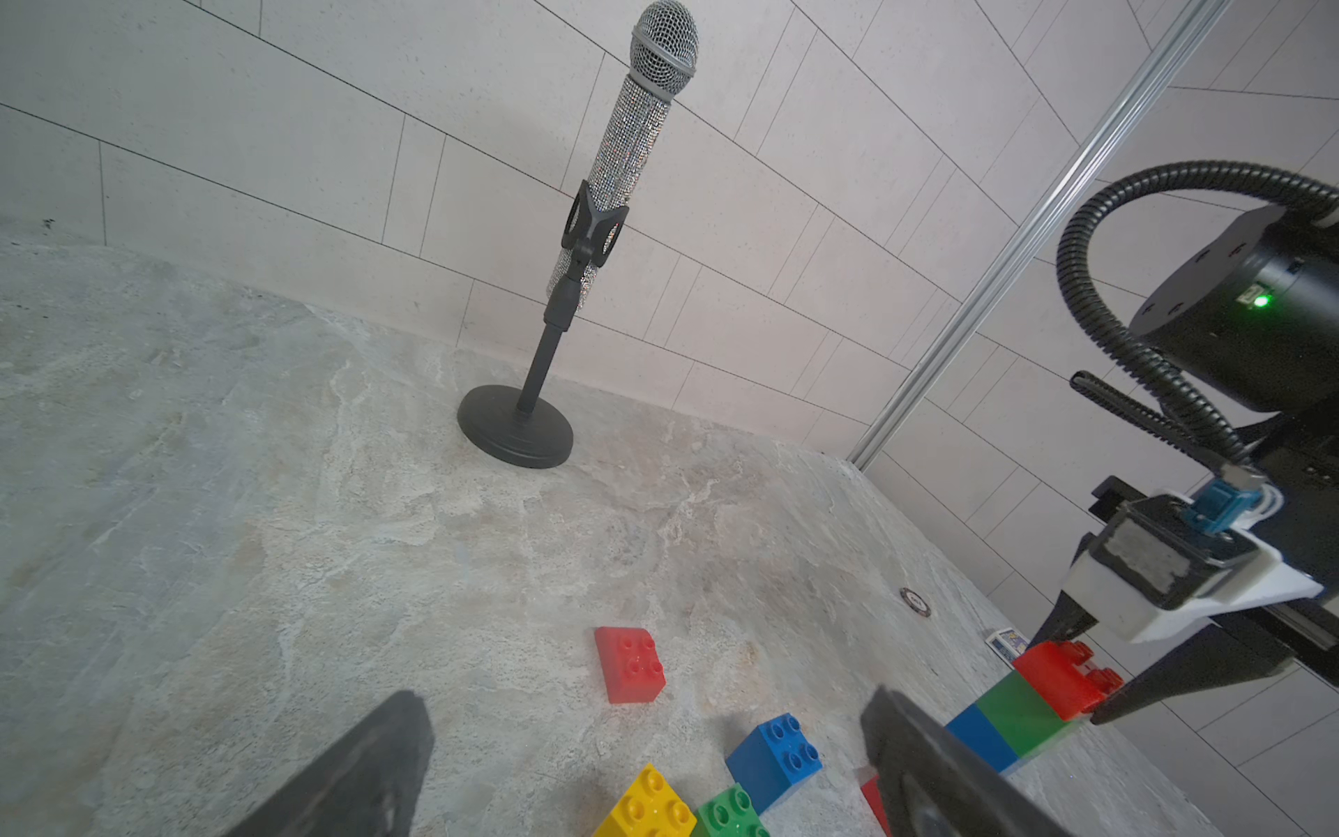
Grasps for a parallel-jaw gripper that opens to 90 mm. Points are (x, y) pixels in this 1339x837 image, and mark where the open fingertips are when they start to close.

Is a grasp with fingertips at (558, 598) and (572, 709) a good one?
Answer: No

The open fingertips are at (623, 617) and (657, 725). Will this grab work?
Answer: Yes

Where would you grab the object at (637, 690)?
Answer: [[604, 602], [649, 739]]

